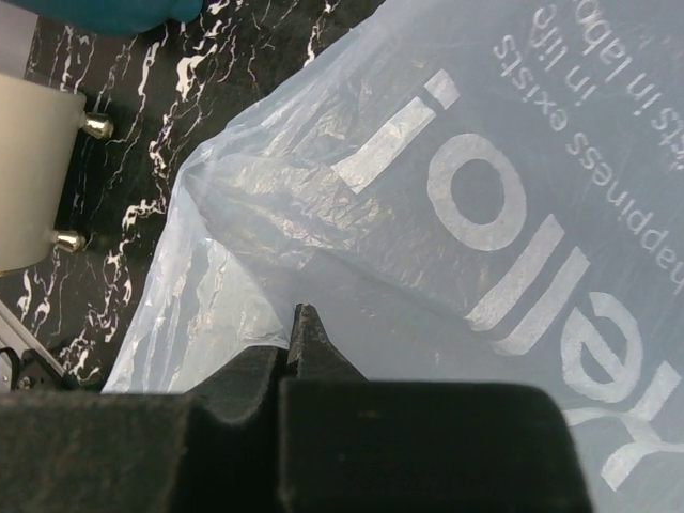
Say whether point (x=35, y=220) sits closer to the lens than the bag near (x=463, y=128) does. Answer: Nope
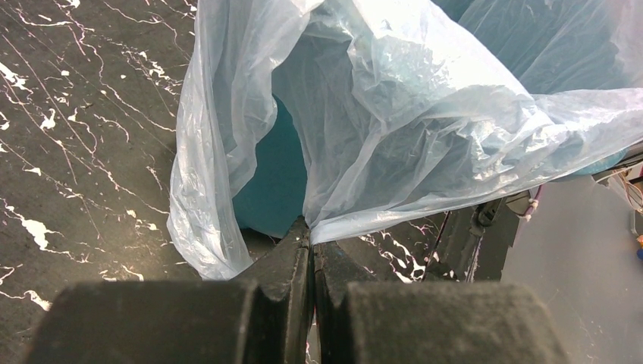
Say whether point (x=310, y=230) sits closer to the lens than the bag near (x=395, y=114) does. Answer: Nope
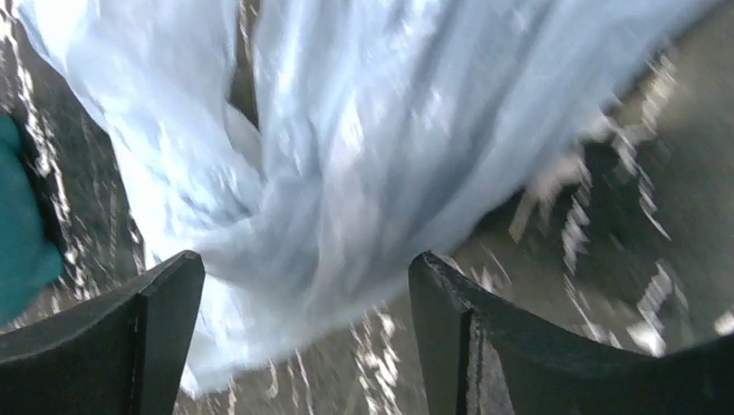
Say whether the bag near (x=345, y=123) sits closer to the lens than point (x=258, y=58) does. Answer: Yep
